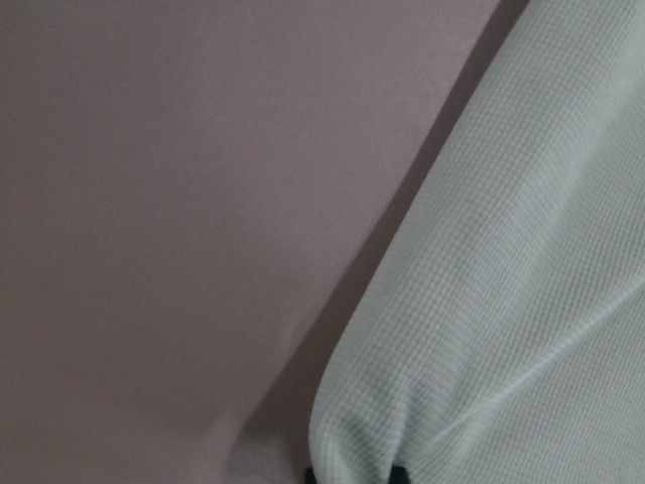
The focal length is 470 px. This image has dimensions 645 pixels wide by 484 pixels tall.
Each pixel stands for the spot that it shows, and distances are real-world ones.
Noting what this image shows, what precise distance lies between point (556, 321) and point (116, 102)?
163 millimetres

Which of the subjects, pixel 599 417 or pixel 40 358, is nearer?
pixel 40 358

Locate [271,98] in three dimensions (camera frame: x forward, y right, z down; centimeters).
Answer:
(15.5, -1.7, -4.8)

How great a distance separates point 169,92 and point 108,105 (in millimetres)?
19

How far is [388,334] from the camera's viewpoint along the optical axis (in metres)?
0.146

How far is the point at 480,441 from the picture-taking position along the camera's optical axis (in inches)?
6.15

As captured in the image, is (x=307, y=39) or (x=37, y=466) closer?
(x=37, y=466)

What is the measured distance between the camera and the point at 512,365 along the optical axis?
0.518ft

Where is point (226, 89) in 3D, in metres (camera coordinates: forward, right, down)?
(0.151, -0.031, -0.050)

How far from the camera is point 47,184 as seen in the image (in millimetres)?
138

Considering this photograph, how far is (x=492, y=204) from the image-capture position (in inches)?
6.14

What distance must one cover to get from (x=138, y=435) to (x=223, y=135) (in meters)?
0.097

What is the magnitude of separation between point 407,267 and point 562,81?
0.283 feet

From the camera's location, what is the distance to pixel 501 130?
161mm

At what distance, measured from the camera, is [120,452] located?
0.465 feet

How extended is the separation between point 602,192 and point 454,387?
9.5 cm

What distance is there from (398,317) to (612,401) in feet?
0.314

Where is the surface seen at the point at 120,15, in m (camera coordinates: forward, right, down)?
(0.144, -0.062, -0.071)

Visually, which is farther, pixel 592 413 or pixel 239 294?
pixel 592 413

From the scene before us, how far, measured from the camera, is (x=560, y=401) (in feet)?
0.549

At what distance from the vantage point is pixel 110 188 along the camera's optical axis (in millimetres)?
142
